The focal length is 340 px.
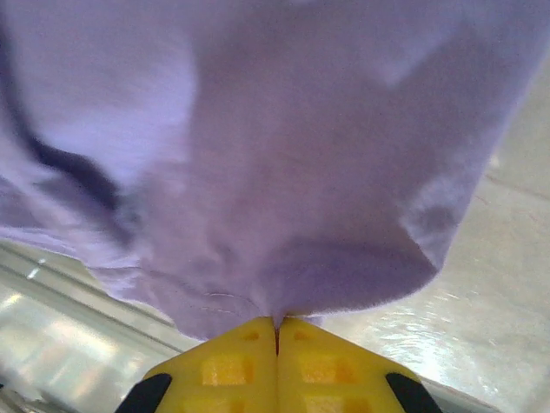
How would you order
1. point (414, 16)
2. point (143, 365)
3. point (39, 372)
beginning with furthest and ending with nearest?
point (39, 372)
point (143, 365)
point (414, 16)

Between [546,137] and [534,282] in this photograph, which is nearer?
[546,137]

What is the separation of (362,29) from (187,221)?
8.0 cm

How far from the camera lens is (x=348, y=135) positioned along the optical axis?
0.266 feet

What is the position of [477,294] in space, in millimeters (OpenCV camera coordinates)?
(60, 26, 101)

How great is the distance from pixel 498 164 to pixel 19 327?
38.9 cm

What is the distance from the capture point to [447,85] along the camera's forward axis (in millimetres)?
68

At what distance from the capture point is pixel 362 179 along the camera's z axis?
0.09m

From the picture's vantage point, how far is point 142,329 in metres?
0.21

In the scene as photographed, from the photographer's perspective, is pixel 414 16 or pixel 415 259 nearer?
pixel 414 16

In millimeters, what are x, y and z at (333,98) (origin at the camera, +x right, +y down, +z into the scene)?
(13, -24, 77)

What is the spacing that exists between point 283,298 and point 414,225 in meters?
0.05

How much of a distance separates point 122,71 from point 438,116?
76mm

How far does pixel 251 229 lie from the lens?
0.11 m

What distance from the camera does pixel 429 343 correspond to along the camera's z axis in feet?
0.40

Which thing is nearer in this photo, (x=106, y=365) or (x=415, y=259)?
(x=415, y=259)

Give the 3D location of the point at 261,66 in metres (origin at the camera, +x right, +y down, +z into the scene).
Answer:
(-0.003, -0.032, 0.077)

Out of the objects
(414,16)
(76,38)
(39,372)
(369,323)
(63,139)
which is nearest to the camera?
(414,16)

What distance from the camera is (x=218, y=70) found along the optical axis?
81 mm

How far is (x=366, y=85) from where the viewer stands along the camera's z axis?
0.240 feet

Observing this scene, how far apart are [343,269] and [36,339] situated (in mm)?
341

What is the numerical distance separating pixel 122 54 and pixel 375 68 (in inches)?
2.39

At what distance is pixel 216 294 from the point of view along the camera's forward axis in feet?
0.45
